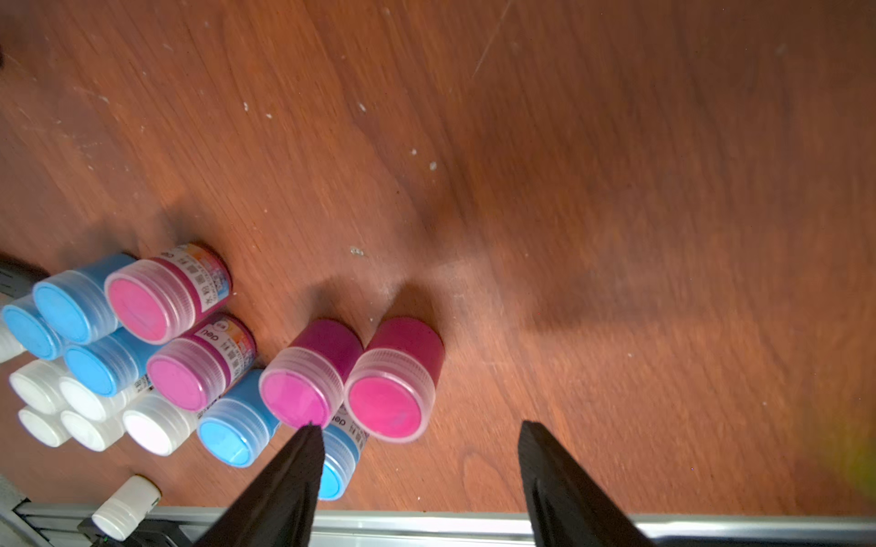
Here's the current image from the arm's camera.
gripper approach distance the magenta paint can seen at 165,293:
4.4 cm
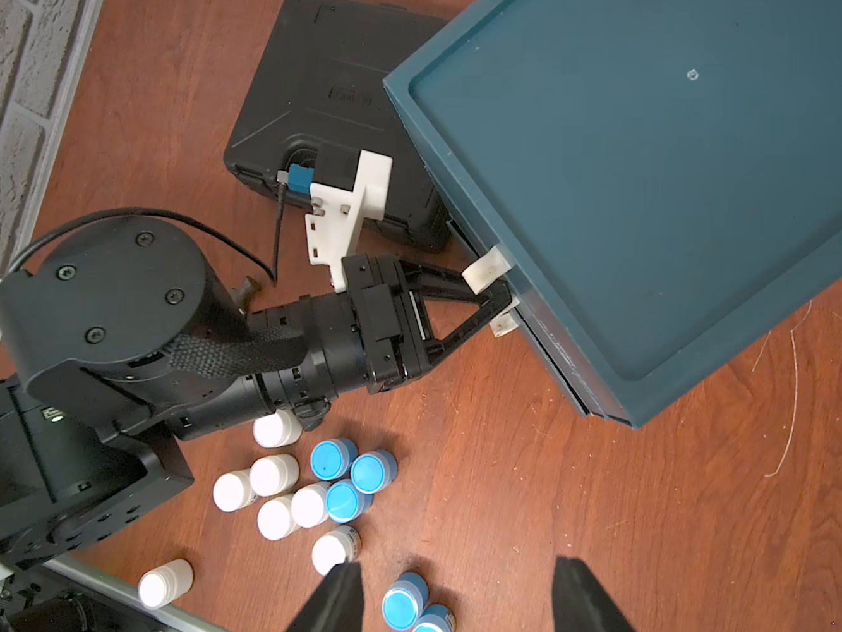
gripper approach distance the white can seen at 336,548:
20.1 cm
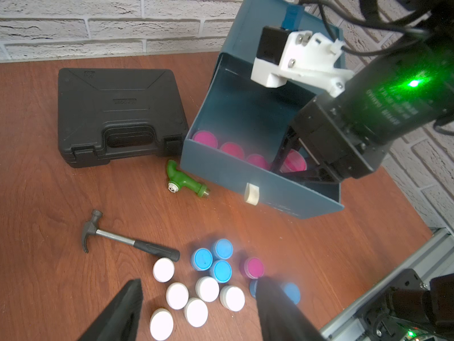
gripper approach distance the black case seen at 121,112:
31.5 cm
